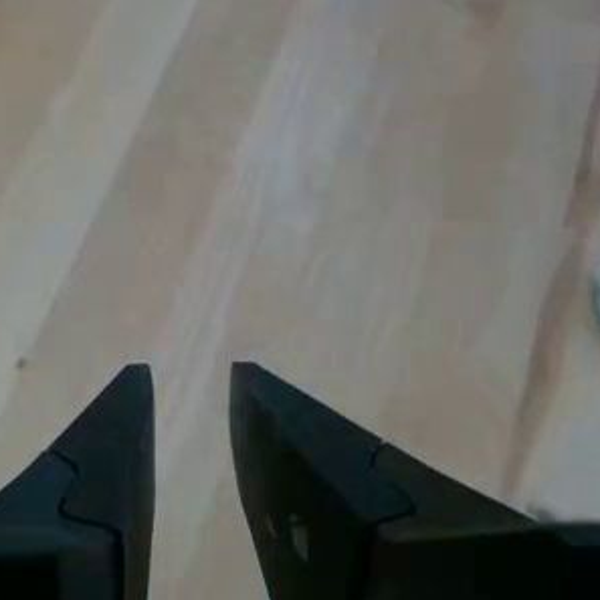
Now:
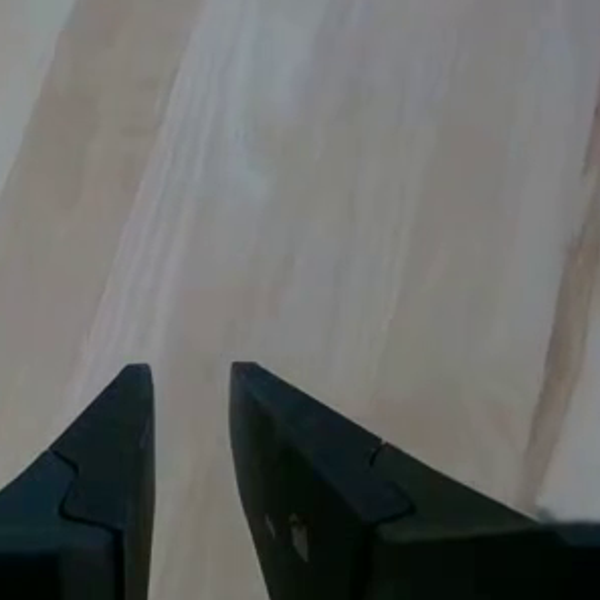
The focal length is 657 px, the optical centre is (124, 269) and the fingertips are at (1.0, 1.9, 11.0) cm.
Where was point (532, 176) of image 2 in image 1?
[522, 226]
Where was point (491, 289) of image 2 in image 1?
[485, 313]
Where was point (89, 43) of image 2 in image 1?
[175, 104]
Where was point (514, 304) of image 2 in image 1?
[502, 325]
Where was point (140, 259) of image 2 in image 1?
[206, 272]
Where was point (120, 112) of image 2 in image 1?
[196, 157]
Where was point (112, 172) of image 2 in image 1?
[187, 203]
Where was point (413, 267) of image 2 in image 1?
[422, 293]
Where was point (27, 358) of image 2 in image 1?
[110, 342]
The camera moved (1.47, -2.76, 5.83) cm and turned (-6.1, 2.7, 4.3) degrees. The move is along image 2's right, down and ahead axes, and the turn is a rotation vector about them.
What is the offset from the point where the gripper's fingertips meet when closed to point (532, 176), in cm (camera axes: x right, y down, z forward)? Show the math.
Match in image 1: (522, 226)
Lens distortion: small
Without the rotation = (522, 226) rotated by (6.1, -2.7, -4.3) degrees = (480, 129)
Shift in x = 480 - 532 = -52 px
Pixels from centre = 480 - 124 = 356 px
Depth = (focal length * move right - pixels from centre * move ahead) / shift = (657 * 1.47 - 356 * 5.83) / (-52) = (965.79 - 2075.48) / (-52) = -1109.69 / (-52) = 21.3 cm
Right of the camera ~ 13.4 cm
Down from the camera ~ -3.1 cm
Offset = (right, down, depth) - fingertips = (13.4, -3.1, 21.3) - (1.0, 1.9, 11.0) = (12.4, -5.0, 10.3) cm
Between the fingers? no
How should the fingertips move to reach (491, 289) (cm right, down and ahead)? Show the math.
Match in image 1: (485, 313)
Lens distortion: small
Without the rotation = (485, 313) rotated by (6.1, -2.7, -4.3) degrees = (446, 217)
Shift in y = 217 - 289 = -72 px
Pixels from centre = 217 - 269 = -52 px
Depth = (focal length * move down - pixels from centre * move ahead) / shift = (657 * (-2.76) - (-52) * 5.83) / (-72) = (-1813.32 - (-303.16)) / (-72) = -1510.16 / (-72) = 21.0 cm
Right of the camera ~ 11.9 cm
Down from the camera ~ 0.7 cm
Offset = (right, down, depth) - fingertips = (11.9, 0.7, 21.0) - (1.0, 1.9, 11.0) = (10.9, -1.2, 10.0) cm
Between the fingers? no
